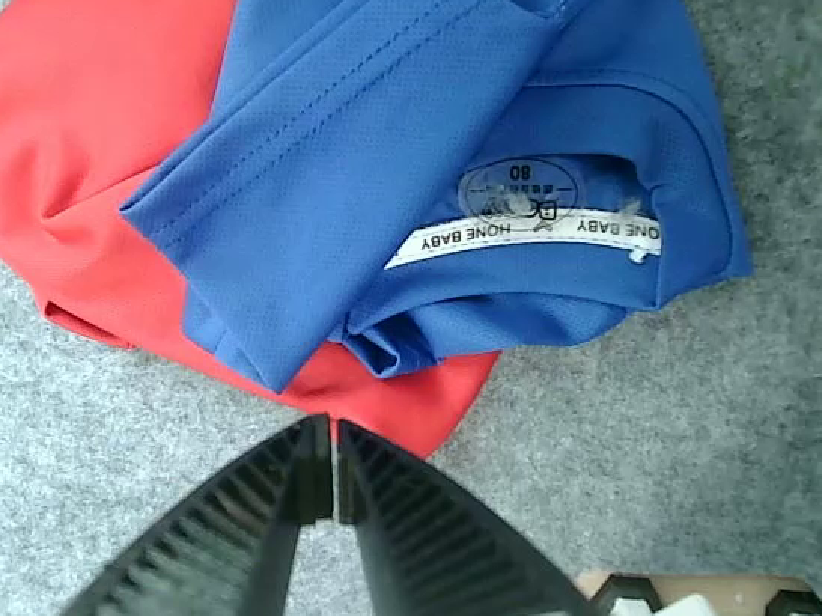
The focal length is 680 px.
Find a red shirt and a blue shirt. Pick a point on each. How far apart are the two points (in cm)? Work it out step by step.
Red shirt: at (57, 137), depth ≈ 20.8 cm
Blue shirt: at (387, 137), depth ≈ 18.2 cm
Gap across the image ≈ 10.0 cm
Depth gap = 20.8 − 18.2 = 2.6 cm
Straight-line distance = √(gap across the image² + depth gap²) = √(10.0² + 2.6²) = 10.3 cm
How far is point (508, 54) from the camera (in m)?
0.177
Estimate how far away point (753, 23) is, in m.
0.197
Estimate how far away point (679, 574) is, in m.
0.233
